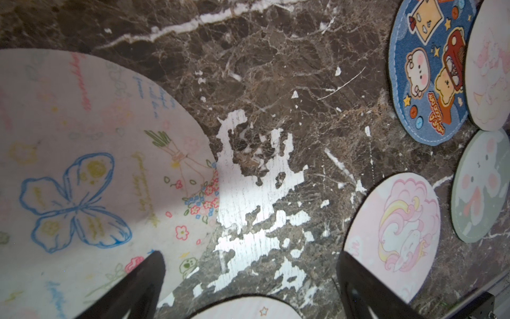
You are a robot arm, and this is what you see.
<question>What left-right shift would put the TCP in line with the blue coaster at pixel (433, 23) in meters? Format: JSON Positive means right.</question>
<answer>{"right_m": 0.210}</answer>
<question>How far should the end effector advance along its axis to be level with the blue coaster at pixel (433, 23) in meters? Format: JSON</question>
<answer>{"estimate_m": 0.186}</answer>
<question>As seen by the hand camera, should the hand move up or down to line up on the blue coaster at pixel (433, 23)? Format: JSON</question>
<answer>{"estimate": "up"}</answer>
